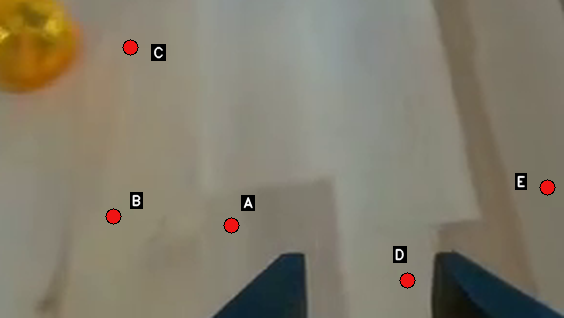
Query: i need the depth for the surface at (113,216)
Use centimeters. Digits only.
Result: 21
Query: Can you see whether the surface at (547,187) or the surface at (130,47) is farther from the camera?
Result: surface at (130,47)
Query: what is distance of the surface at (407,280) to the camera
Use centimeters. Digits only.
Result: 18
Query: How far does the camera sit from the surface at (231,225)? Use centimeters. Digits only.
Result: 20
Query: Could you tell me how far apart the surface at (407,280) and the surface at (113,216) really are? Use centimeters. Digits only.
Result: 10
